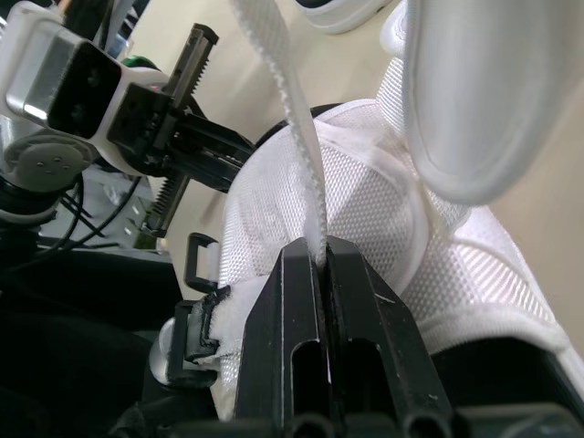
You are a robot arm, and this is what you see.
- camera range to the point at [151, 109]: 17.7 centimeters.
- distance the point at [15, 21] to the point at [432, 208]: 16.7 centimeters.
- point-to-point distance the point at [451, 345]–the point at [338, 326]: 2.9 centimeters.
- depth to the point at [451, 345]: 7.5 centimeters.
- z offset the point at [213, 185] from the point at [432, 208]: 9.9 centimeters.
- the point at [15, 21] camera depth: 13.6 centimeters.
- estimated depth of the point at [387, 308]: 6.6 centimeters.
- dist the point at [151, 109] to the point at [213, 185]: 4.9 centimeters.
